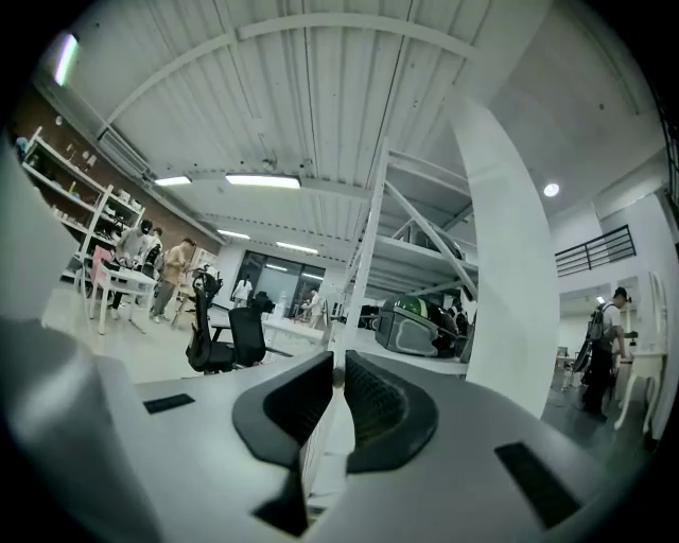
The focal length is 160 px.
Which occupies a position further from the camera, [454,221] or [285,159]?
[285,159]

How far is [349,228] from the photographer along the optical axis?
3.56m

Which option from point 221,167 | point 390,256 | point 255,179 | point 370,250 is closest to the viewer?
point 370,250

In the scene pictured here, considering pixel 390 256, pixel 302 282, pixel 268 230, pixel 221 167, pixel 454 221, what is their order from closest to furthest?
pixel 390 256 → pixel 454 221 → pixel 221 167 → pixel 268 230 → pixel 302 282

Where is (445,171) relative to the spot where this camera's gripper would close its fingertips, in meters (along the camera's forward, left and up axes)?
(0.535, -0.532, 0.571)

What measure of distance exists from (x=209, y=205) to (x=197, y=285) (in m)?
4.07

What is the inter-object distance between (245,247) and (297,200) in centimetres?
344.1

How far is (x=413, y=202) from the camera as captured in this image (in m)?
0.89

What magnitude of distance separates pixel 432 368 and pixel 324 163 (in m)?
2.40

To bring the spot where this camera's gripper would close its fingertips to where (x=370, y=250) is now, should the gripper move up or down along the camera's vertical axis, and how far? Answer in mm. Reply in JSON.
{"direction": "up", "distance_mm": 131}

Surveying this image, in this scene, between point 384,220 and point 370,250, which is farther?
point 384,220

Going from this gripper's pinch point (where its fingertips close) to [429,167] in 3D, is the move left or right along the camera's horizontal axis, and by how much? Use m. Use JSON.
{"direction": "right", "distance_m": 0.452}

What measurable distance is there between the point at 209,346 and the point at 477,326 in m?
1.68

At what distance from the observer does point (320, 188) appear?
2.18m

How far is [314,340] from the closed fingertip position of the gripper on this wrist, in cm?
204.3

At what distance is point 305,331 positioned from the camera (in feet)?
7.06

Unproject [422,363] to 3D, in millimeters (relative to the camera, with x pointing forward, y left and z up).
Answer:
(484, -287, -310)

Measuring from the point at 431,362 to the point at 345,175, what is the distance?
7.656ft

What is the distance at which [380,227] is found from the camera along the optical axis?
1.27 metres

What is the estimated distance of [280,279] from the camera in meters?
5.11

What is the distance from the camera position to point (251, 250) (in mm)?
5162

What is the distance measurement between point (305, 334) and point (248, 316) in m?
0.97

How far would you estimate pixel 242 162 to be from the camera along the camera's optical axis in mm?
2040

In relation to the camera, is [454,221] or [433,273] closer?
[433,273]

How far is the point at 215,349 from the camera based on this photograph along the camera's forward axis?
47.70 inches

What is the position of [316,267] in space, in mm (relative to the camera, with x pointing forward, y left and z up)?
(5267, 779, 215)

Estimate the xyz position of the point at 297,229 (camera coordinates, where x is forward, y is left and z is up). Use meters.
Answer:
(4.228, 1.165, 1.223)
